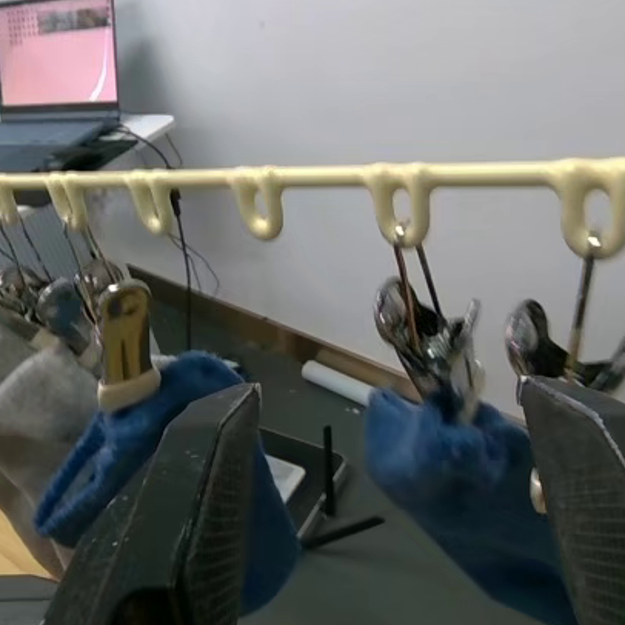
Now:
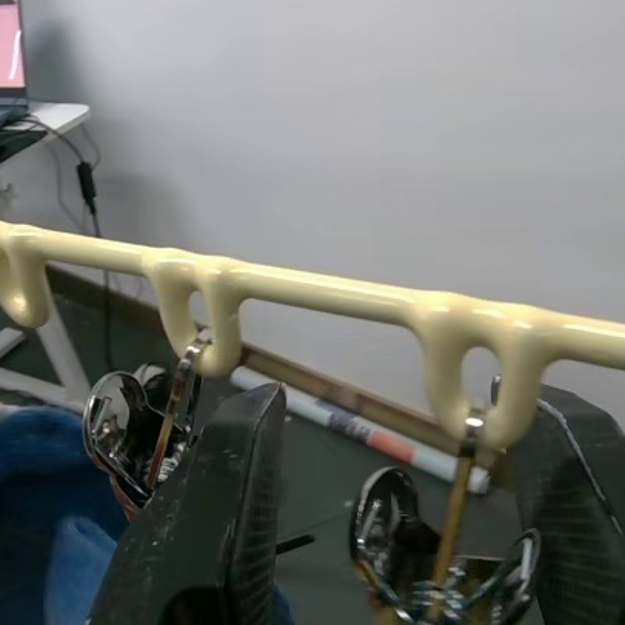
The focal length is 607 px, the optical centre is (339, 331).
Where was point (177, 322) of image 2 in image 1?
moved
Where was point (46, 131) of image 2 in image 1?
[137, 140]
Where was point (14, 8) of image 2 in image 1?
[109, 29]
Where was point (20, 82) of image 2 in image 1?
[113, 96]
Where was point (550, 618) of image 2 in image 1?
on the gripper
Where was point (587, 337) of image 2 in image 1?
moved
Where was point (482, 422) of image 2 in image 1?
moved
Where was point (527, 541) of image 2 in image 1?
on the gripper
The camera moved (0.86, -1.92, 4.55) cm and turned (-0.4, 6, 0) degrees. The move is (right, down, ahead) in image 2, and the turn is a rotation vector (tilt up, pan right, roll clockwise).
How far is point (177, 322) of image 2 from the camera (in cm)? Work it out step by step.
In image 1: it moved, so can't triangulate
Estimated depth: about 11.4 cm
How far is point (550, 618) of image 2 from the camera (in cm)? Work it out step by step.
In image 1: it moves with the camera, so can't triangulate
Estimated depth: about 8.0 cm
